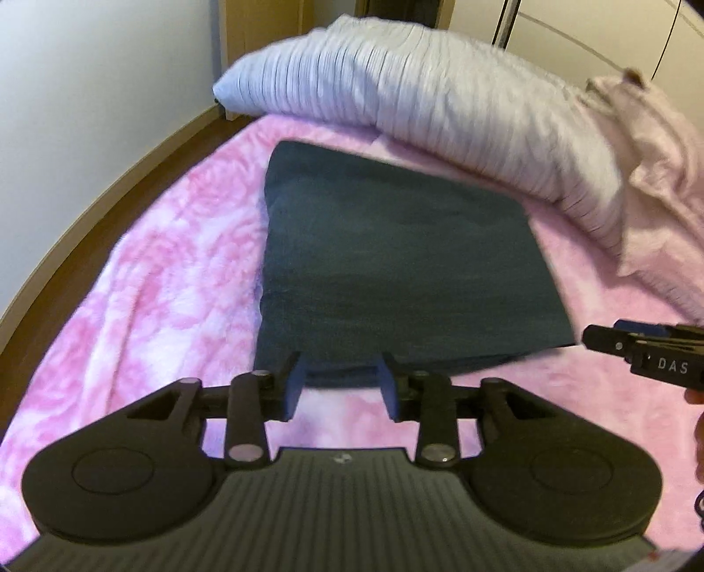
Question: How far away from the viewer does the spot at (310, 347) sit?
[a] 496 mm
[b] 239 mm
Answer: [b]

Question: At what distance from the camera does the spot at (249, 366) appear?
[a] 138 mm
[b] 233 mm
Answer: [b]

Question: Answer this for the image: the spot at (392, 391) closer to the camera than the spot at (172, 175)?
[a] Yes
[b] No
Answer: [a]

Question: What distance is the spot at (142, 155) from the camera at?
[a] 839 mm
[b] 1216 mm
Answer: [b]

